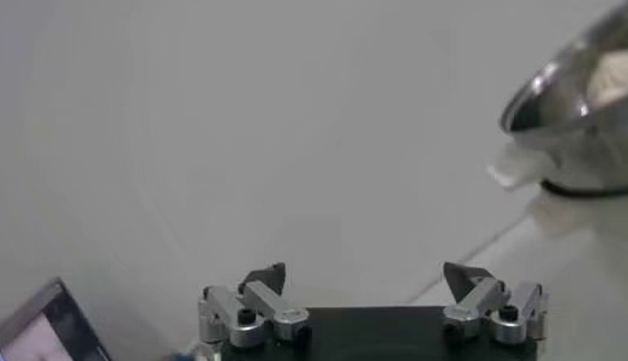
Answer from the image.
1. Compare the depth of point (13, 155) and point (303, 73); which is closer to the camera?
point (303, 73)
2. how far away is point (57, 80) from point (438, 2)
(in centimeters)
68.2
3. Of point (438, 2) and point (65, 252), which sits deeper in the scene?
point (65, 252)
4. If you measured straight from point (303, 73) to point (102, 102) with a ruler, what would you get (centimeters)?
37.0
